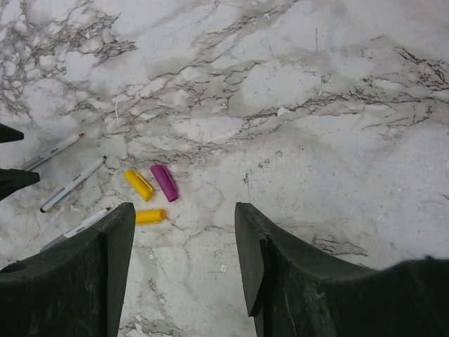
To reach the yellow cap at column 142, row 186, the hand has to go left.
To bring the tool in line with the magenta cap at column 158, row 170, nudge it left.
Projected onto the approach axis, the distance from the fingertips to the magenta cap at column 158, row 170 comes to 11.7 centimeters.
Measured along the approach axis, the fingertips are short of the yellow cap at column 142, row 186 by 11.1 centimeters.
